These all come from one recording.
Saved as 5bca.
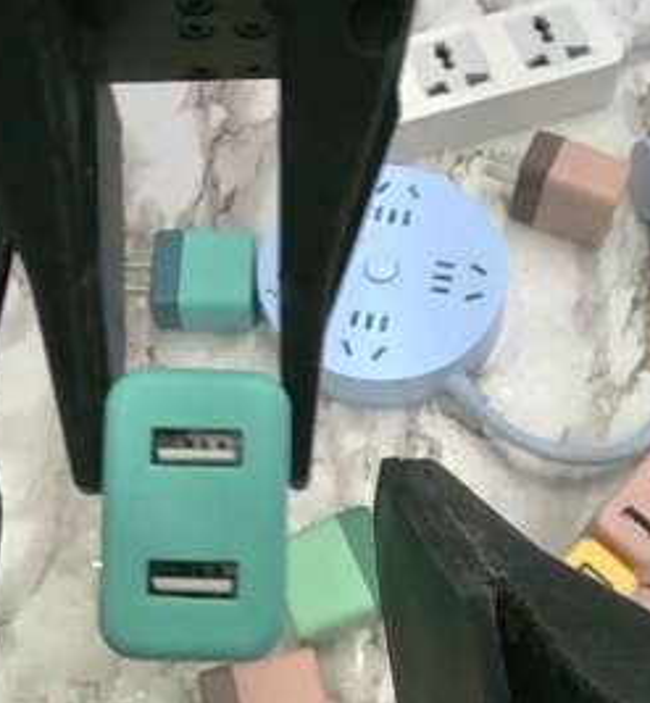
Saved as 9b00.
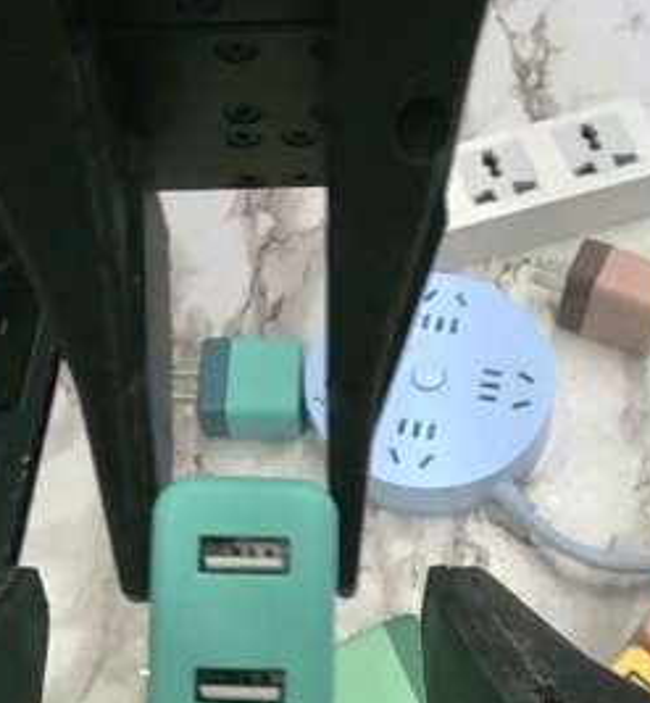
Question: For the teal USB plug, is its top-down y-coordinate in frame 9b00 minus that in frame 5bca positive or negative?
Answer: positive

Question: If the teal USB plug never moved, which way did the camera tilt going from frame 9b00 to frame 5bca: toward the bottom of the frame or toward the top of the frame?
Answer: toward the bottom of the frame

